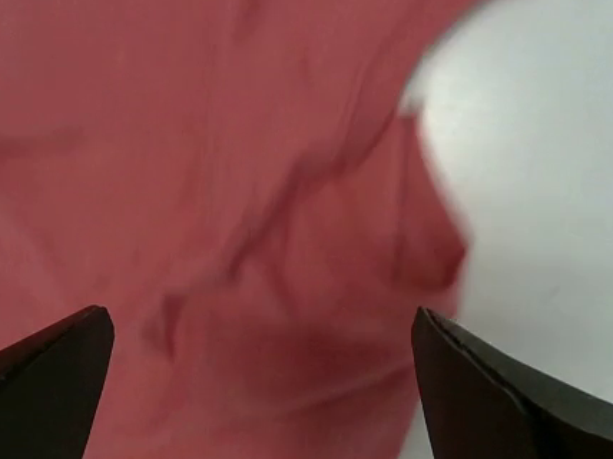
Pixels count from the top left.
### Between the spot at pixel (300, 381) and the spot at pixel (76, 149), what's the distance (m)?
The distance is about 0.166 m.

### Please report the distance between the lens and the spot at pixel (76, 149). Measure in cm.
The depth is 28.5 cm.

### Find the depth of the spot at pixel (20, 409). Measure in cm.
Its depth is about 9.5 cm.

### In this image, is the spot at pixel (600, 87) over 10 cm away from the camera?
yes

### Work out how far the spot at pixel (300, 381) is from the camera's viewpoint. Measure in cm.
Around 28.6 cm.

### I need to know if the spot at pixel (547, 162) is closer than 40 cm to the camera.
yes

